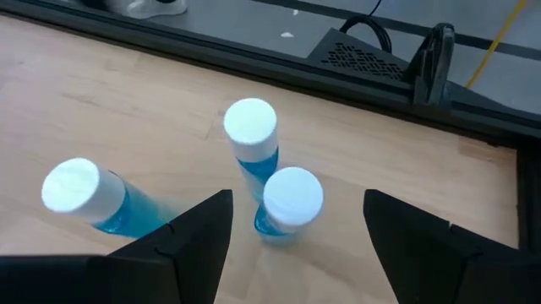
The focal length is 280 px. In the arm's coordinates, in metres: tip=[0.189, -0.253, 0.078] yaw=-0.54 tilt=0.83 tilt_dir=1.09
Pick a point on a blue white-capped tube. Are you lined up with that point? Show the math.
Blue white-capped tube: at (290, 209)
Going straight down, the gripper lands at: (298, 200)
Gap right in the picture: about -0.003 m
Gap up in the picture: about -0.007 m
Picture right, in the arm's axes = (cos(yaw), sin(yaw)) = (cos(-0.54), sin(-0.54)) = (0.858, -0.514)
Picture up, in the arm's axes = (-sin(yaw), cos(yaw)) = (0.514, 0.858)
Move = gap right * picture right + gap up * picture up = -0.003 * (0.858, -0.514) + (-0.007) * (0.514, 0.858) = (-0.006, -0.004) m
New position = tip + move = (0.189, -0.253) + (-0.006, -0.004) = (0.183, -0.257) m
Length of the move = sqrt((-0.006)^2 + (-0.004)^2) = 0.007 m
Lined up (within 0.02 m)? 0.007 < 0.02, so yes
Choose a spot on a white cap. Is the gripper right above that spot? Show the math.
White cap: at (83, 191)
Going straight down, the gripper lands at: (298, 200)
Gap right in the picture: about -0.081 m
Gap up in the picture: about 0.001 m
Picture right, in the arm's axes = (cos(yaw), sin(yaw)) = (cos(-0.54), sin(-0.54)) = (0.858, -0.514)
Picture up, in the arm's axes = (-sin(yaw), cos(yaw)) = (0.514, 0.858)
Move = gap right * picture right + gap up * picture up = -0.081 * (0.858, -0.514) + 0.001 * (0.514, 0.858) = (-0.069, 0.042) m
New position = tip + move = (0.189, -0.253) + (-0.069, 0.042) = (0.120, -0.211) m
Length of the move = sqrt((-0.069)^2 + 0.042^2) = 0.081 m
Lined up (within 0.02 m)? 0.081 >= 0.02, so no
